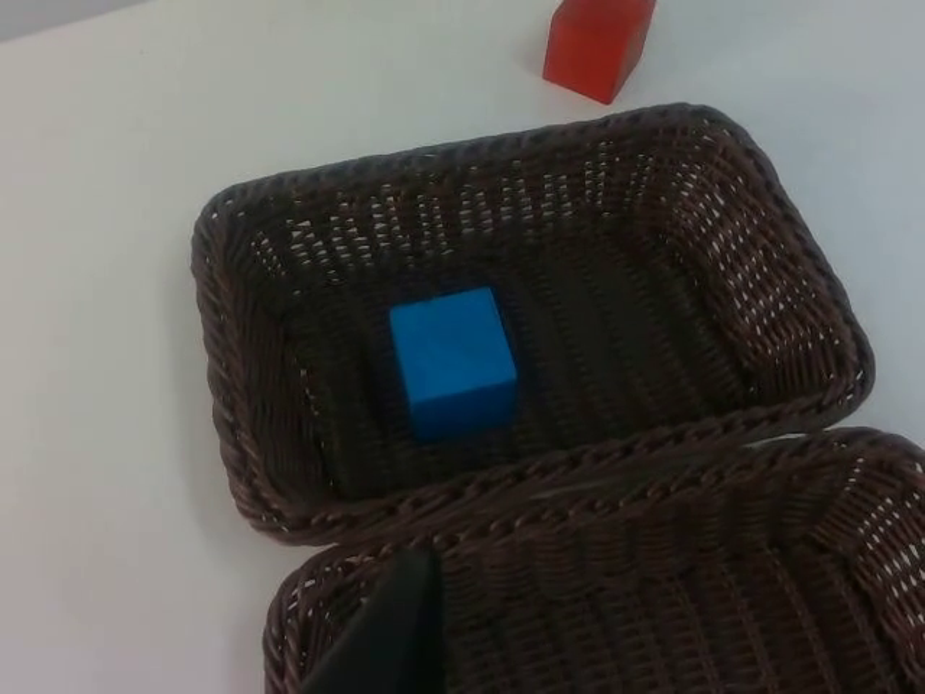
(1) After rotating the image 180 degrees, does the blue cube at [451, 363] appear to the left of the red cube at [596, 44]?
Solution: no
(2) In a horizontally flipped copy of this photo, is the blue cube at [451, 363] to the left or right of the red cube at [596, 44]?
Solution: right
